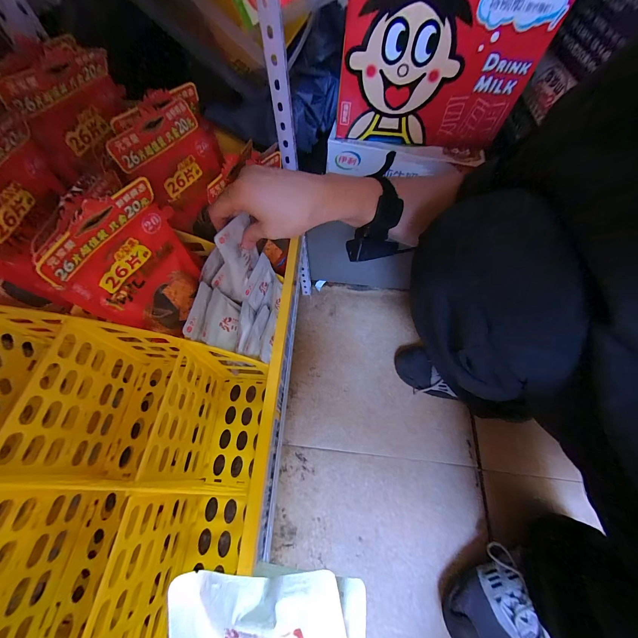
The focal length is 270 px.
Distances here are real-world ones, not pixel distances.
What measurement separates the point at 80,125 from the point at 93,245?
0.626ft

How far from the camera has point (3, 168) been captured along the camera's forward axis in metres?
0.251

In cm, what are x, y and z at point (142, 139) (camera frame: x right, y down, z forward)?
(-20.4, -20.7, 31.5)

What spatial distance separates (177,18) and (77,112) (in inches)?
6.49

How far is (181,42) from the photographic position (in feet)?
1.182

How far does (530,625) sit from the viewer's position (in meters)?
0.397

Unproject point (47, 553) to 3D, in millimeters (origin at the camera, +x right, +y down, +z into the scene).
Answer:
(-273, 235, 275)

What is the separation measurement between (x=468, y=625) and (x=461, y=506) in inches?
6.13

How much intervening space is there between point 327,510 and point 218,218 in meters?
0.538

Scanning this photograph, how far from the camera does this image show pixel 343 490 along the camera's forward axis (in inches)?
21.13

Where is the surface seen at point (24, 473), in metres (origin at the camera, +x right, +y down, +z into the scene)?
(-0.271, 0.142, 0.252)

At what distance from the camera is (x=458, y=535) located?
492 mm

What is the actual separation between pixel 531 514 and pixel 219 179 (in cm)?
76.5

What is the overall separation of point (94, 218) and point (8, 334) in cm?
21.9

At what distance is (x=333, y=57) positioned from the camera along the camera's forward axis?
16.78 inches

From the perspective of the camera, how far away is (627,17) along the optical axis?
0.929ft

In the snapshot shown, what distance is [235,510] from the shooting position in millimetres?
361

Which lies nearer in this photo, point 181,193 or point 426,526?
point 181,193

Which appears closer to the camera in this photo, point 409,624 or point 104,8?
point 104,8

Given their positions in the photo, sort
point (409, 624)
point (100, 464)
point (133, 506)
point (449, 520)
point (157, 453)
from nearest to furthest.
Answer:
point (133, 506) → point (157, 453) → point (100, 464) → point (409, 624) → point (449, 520)

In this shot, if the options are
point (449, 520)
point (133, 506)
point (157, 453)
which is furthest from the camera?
point (449, 520)

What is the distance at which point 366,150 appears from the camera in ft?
1.517

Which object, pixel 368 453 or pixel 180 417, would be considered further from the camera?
pixel 368 453
